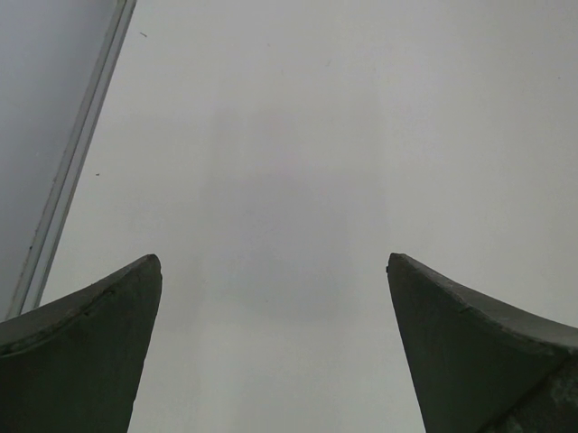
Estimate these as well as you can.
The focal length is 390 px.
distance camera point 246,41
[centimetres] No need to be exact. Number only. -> 42
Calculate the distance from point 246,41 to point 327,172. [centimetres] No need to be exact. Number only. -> 19
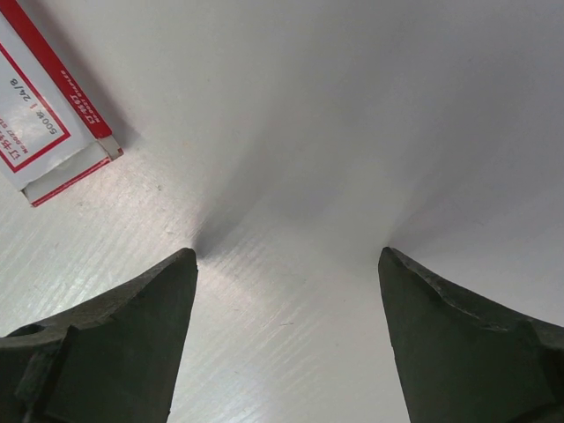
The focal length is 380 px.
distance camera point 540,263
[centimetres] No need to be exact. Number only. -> 15
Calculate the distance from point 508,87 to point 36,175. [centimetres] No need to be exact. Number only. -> 16
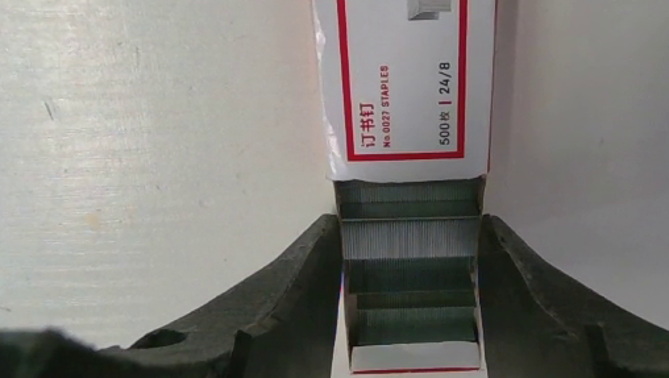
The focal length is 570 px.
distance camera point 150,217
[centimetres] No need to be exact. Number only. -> 16
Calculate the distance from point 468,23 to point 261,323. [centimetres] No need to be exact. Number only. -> 7
